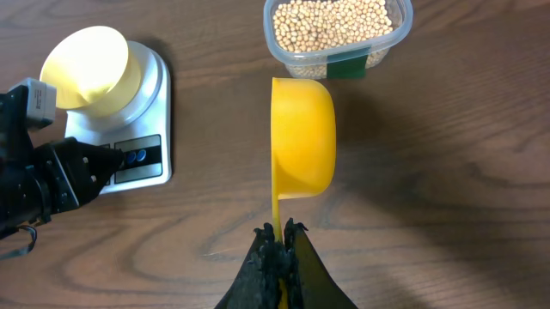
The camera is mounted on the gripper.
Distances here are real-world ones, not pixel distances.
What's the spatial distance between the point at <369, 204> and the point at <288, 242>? about 245 millimeters
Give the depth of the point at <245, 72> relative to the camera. about 391 millimeters
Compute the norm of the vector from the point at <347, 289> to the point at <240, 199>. about 150 millimeters
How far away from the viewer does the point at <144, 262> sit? about 325 millimeters
